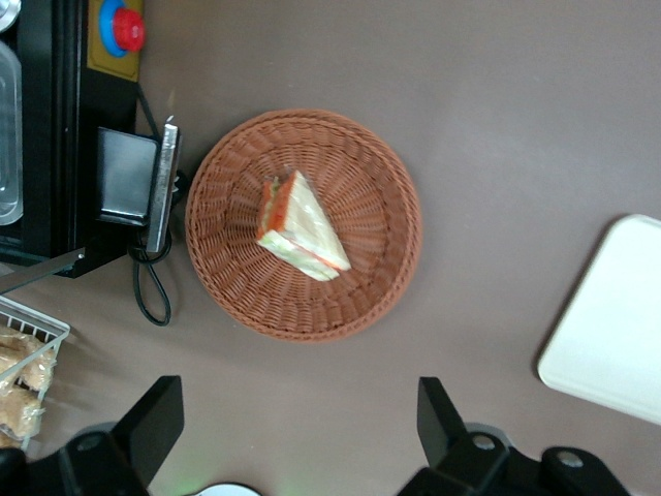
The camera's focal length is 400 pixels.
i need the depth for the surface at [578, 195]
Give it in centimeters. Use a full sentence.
The estimated depth of the surface at [578, 195] from the camera is 52 centimeters.
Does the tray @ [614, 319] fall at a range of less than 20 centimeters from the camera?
No
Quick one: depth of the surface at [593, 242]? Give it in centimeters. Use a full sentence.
From the viewpoint of this photo, the surface at [593, 242] is 53 centimeters away.
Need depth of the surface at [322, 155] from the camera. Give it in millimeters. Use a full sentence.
The surface at [322, 155] lies at roughly 505 millimeters from the camera.
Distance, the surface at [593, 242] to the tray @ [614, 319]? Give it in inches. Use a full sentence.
The real-world distance between the surface at [593, 242] and the tray @ [614, 319] is approximately 5 inches.
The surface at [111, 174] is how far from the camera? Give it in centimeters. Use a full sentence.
From where the picture was taken, the surface at [111, 174] is about 48 centimeters away.
